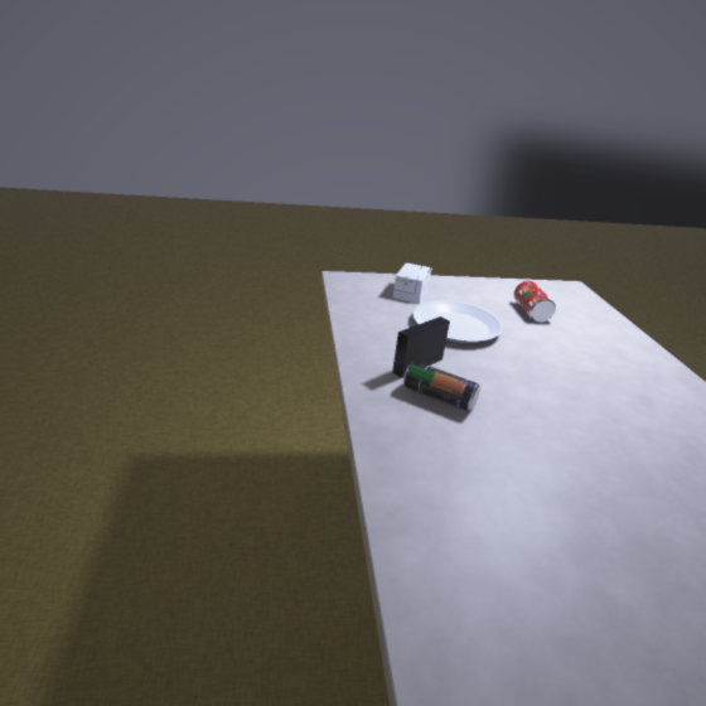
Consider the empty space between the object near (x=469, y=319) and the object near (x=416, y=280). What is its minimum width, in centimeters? 3.3
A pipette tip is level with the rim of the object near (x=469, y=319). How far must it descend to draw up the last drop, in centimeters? 1.8
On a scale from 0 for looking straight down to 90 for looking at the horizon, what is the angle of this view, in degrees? 60
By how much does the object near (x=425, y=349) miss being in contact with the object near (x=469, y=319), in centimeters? 5.5
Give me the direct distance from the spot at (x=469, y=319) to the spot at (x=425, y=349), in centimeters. 29.1
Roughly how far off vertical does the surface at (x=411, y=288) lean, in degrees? 0
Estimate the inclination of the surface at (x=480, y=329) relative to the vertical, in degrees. 88
